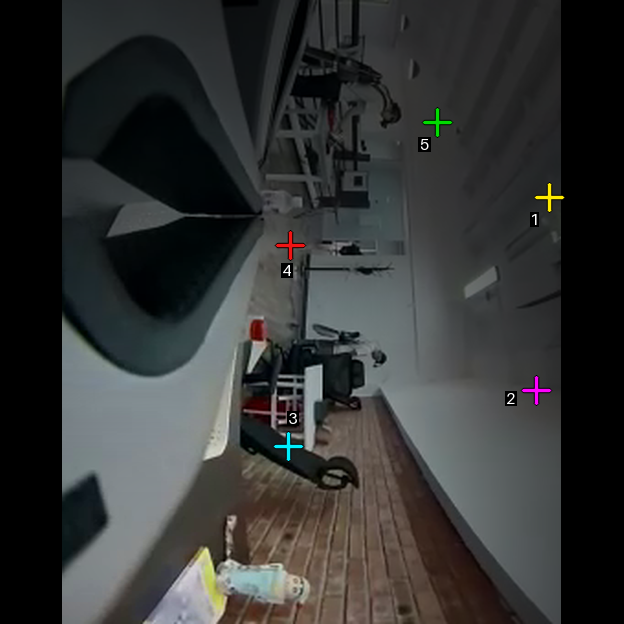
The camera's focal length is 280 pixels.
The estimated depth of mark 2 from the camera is 2.5 m.
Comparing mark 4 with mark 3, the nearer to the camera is mark 3.
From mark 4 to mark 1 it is 3.9 m.
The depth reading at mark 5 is 4.9 m.
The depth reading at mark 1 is 2.3 m.
